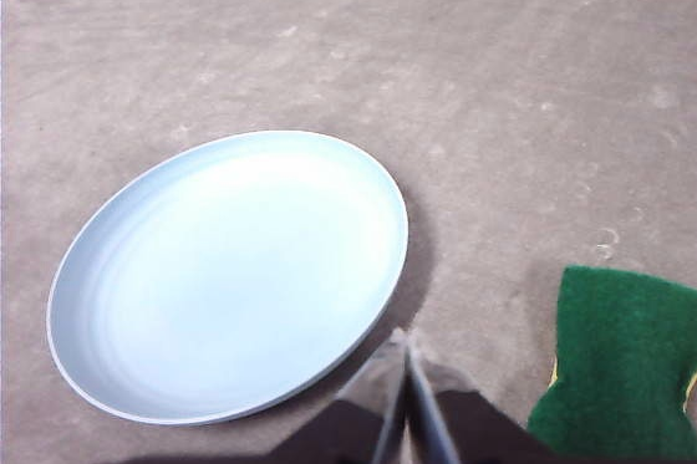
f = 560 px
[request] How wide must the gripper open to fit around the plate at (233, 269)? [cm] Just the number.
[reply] 19.4
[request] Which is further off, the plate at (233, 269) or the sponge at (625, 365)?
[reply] plate
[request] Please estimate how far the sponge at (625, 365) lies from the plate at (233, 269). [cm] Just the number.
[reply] 21.7
